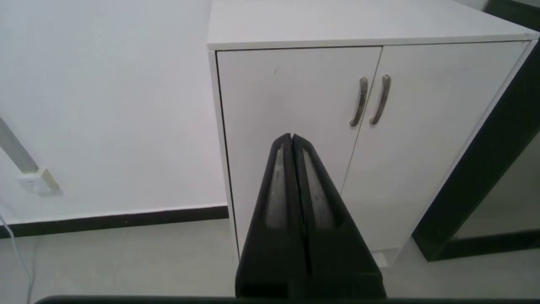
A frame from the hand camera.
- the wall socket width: 0.077 m.
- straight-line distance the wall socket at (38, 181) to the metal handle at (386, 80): 0.834 m.
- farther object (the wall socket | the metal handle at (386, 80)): The wall socket.
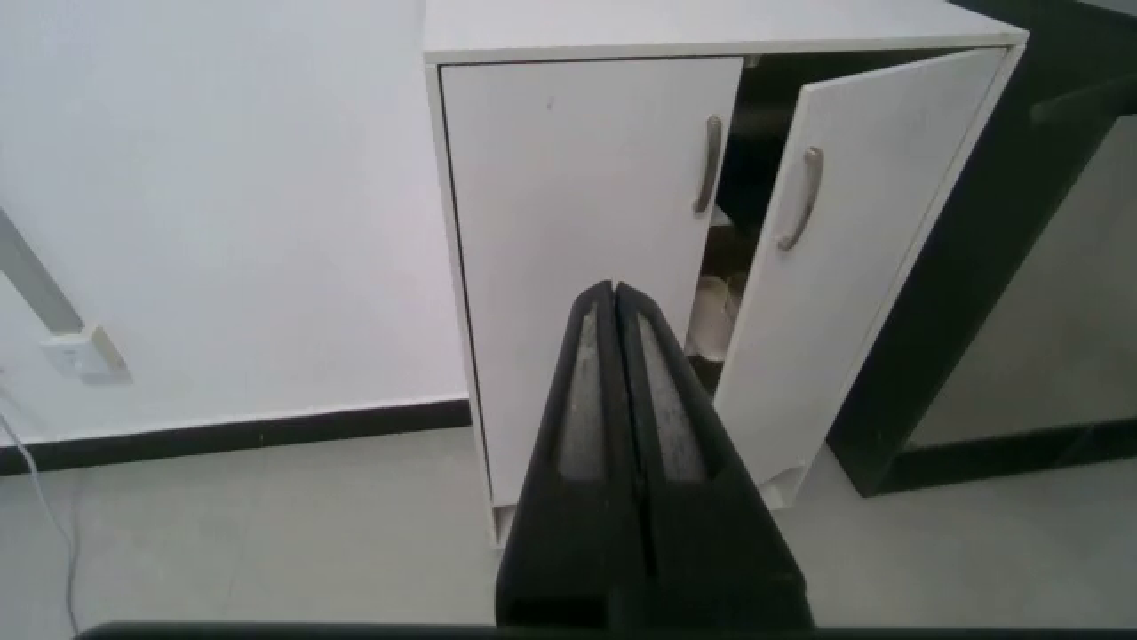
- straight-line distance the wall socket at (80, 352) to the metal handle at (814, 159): 0.872 m.
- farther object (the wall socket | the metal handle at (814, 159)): The wall socket.
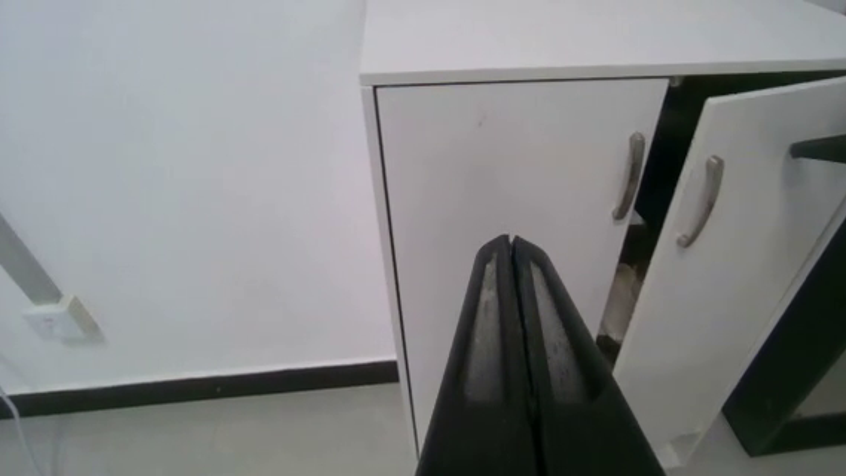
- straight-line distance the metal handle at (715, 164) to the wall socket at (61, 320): 0.859 m.
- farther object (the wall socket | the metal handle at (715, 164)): The wall socket.
